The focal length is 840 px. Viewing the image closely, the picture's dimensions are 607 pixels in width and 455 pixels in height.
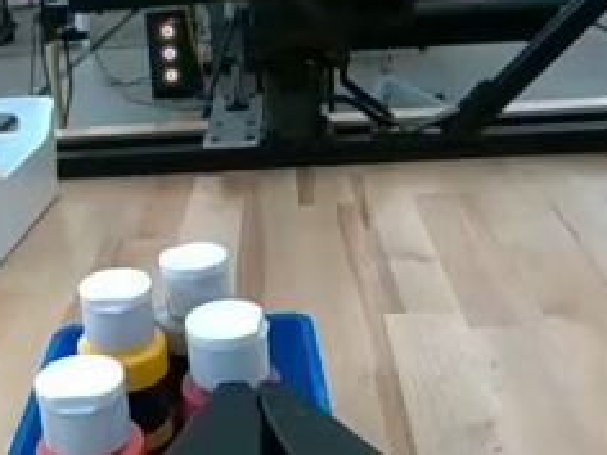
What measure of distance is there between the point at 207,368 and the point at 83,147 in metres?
0.56

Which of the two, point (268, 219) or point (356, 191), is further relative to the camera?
point (356, 191)

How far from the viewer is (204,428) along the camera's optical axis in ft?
0.29

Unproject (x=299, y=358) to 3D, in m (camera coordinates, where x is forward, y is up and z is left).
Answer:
(0.354, -0.056, 0.003)

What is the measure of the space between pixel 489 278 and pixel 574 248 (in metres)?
0.07

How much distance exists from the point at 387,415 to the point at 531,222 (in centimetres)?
26.4

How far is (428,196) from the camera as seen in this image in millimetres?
667

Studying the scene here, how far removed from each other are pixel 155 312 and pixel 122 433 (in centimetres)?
7.1

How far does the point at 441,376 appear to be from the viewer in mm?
427

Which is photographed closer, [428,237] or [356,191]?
[428,237]

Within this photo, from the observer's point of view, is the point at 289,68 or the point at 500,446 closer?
the point at 500,446

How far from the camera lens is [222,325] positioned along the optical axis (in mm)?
267

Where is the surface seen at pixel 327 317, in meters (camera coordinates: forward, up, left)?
(0.488, -0.052, -0.013)

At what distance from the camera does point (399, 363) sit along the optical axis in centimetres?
43.8

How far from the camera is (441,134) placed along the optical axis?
752 millimetres

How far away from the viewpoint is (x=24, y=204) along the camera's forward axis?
612 mm

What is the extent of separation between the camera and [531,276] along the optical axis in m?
0.53

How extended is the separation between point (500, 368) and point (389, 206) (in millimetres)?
239

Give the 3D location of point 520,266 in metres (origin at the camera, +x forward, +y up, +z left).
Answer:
(0.545, -0.025, -0.133)

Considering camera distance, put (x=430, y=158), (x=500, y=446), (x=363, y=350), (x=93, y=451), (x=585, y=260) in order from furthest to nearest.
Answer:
(x=430, y=158)
(x=585, y=260)
(x=363, y=350)
(x=500, y=446)
(x=93, y=451)

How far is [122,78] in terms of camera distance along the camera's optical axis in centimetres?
483.4

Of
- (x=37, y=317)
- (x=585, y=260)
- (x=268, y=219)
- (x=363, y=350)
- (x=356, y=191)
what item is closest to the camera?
(x=363, y=350)

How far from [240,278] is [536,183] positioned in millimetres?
269
